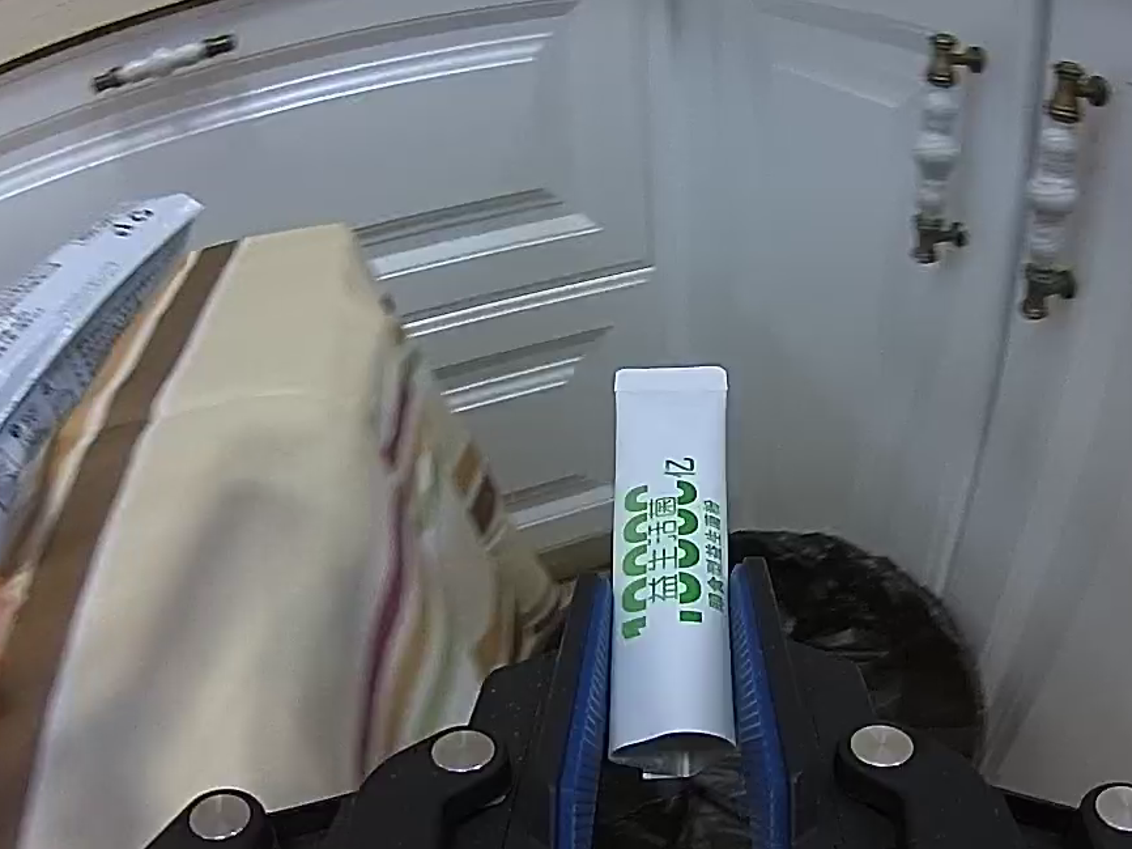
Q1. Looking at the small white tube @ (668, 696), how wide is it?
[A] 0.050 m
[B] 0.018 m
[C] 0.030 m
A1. [B]

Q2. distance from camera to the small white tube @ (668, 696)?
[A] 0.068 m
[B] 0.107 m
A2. [B]

